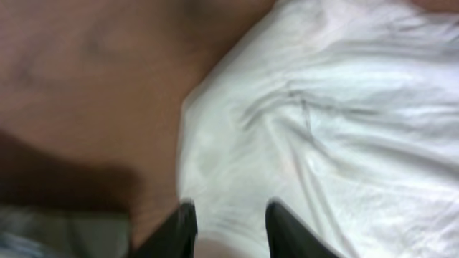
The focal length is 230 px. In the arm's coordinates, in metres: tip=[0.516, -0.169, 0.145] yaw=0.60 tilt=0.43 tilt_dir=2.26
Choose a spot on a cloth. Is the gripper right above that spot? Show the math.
Cloth: at (320, 122)
Going straight down, the gripper lands at: (235, 156)
Offset right in the image ≈ 0.088 m
Offset up in the image ≈ 0.037 m
Image right, in the arm's axes = (cos(yaw), sin(yaw)) = (cos(0.60), sin(0.60)) = (0.825, 0.565)
Image up, in the arm's axes = (-sin(yaw), cos(yaw)) = (-0.565, 0.825)
Move = offset right × image right + offset up × image up = 0.088 × (0.825, 0.565) + 0.037 × (-0.565, 0.825) = (0.052, 0.080) m
Target = tip + move = (0.516, -0.169) + (0.052, 0.080) = (0.568, -0.089) m
Distance to move = √(0.052² + 0.080²) = 0.095 m
Lined up (within 0.02 m)? 0.095 ≥ 0.02, so no
